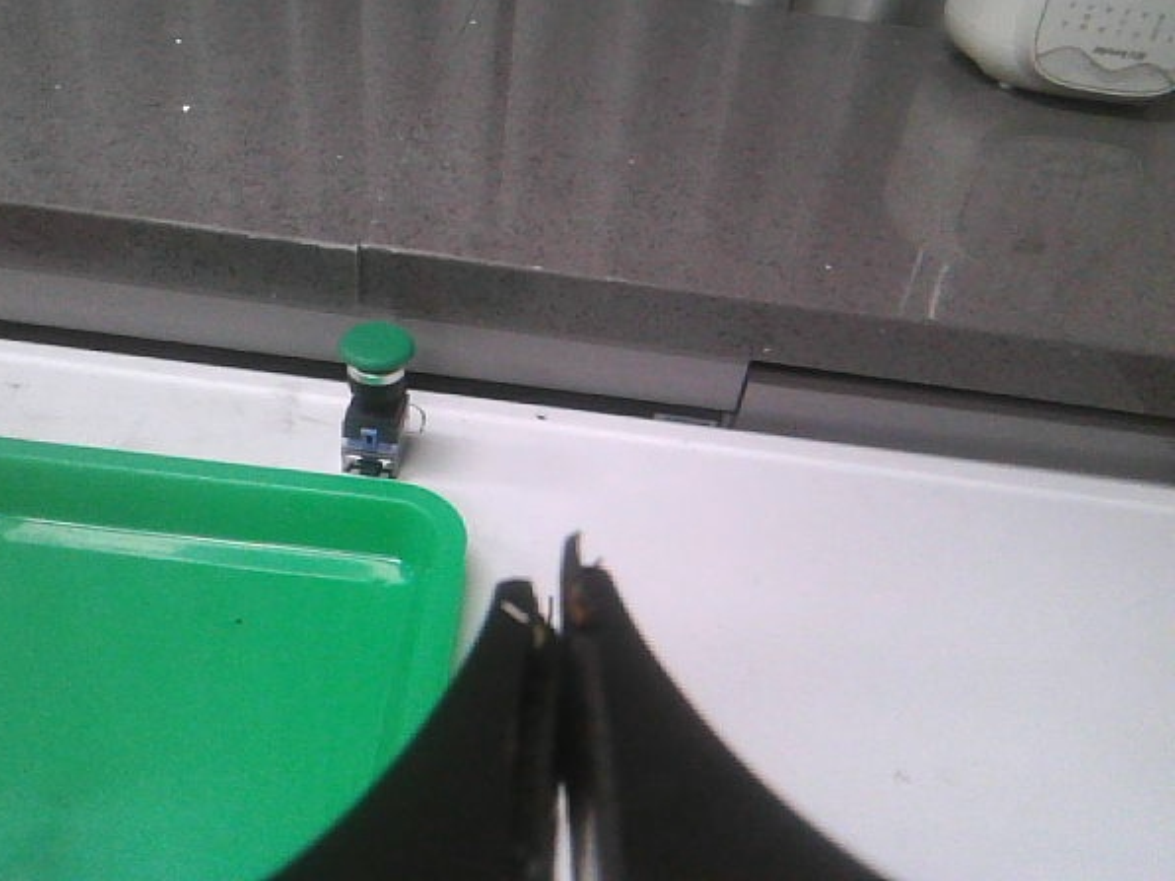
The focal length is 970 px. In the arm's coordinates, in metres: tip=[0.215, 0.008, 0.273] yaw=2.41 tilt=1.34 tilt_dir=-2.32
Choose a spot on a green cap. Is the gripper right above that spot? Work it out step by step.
Green cap: pixel (375, 347)
Where the gripper would land: below the picture
Error right in the picture: about -0.073 m
Error up in the picture: about 0.332 m
Picture right, in the arm's axes = (cos(yaw), sin(yaw)) = (cos(2.41), sin(2.41)) = (-0.744, 0.668)
Picture up, in the arm's axes = (-sin(yaw), cos(yaw)) = (-0.668, -0.744)
Move = error right * picture right + error up * picture up = -0.073 * (-0.744, 0.668) + 0.332 * (-0.668, -0.744) = (-0.167, -0.296) m
New position = tip + move = (0.215, 0.008) + (-0.167, -0.296) = (0.048, -0.288) m
Length of the move = sqrt((-0.167)^2 + (-0.296)^2) = 0.340 m
Lined up (within 0.02 m)? 0.340 >= 0.02, so no
